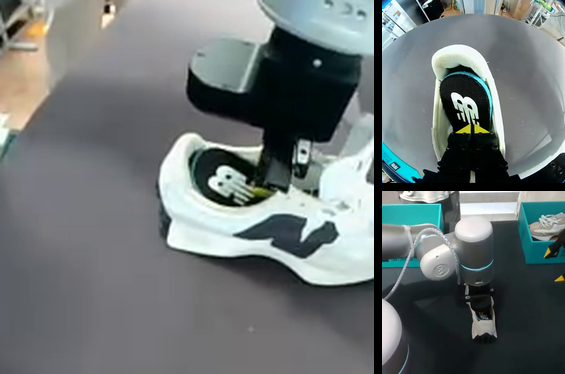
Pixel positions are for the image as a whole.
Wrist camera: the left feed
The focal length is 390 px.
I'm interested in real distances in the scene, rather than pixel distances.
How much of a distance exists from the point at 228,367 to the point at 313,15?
0.310 metres

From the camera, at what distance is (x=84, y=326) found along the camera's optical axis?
14.76 inches

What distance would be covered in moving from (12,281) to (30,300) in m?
0.035

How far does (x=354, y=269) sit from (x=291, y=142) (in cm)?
16.5

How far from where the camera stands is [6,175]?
0.490 metres

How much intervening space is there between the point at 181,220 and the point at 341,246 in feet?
0.527

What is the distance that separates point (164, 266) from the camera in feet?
1.340

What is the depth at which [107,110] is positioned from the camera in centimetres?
54.5

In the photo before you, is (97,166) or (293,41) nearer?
(293,41)

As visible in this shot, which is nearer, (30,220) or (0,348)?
(0,348)

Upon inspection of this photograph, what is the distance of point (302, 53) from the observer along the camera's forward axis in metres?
0.225

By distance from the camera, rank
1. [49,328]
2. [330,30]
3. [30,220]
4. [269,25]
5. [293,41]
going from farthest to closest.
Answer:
[269,25]
[30,220]
[49,328]
[293,41]
[330,30]

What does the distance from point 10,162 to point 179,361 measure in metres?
0.346

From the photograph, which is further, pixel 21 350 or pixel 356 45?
pixel 21 350

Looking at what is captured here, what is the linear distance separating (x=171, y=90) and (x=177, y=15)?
8.54 inches

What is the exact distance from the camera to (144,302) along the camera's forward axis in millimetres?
387

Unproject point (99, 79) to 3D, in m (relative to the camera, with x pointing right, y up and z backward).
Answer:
(-0.140, 0.168, -0.586)

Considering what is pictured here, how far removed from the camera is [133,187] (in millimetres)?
469

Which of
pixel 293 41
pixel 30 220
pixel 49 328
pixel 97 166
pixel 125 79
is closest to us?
pixel 293 41

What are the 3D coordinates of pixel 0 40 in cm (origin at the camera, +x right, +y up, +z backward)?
(-108.3, 85.6, -194.6)

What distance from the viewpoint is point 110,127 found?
526 mm

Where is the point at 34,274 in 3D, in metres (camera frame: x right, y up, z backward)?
(-0.174, -0.089, -0.410)

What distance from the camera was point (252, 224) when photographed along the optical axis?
349mm
